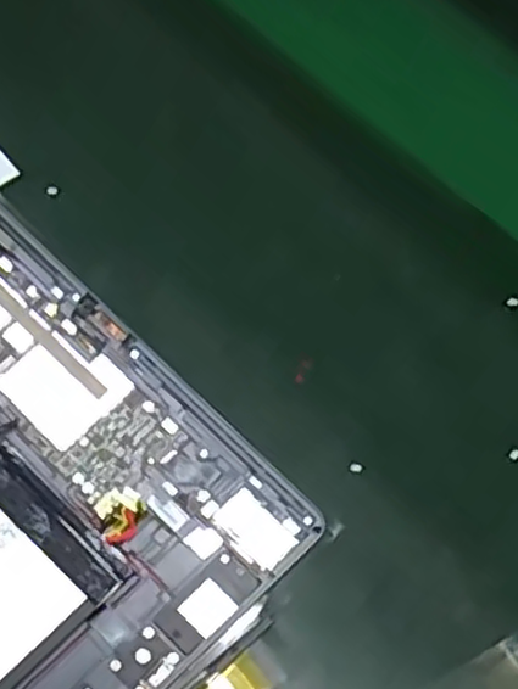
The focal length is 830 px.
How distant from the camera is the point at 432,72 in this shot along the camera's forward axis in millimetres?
742

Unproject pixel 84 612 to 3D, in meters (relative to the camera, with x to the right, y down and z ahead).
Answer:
(-0.062, 0.097, 0.282)

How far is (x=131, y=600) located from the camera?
0.939ft

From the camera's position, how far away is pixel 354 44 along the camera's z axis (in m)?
0.722

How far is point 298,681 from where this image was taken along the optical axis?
0.405 metres

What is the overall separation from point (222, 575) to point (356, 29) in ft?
1.775

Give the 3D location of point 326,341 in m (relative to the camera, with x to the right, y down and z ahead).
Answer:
(0.037, 0.002, 0.511)

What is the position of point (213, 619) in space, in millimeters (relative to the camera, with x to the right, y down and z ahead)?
(-15, 98, 284)

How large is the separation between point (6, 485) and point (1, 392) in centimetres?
3.9

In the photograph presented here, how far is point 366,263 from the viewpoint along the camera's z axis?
0.529 m

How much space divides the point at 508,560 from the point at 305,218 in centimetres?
23.2

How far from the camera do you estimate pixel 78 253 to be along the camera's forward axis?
50.6 cm

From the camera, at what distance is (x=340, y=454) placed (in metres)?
0.463

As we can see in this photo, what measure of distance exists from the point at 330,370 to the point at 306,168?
0.421ft

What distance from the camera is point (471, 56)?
745 millimetres

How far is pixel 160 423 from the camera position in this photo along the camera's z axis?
0.316 m
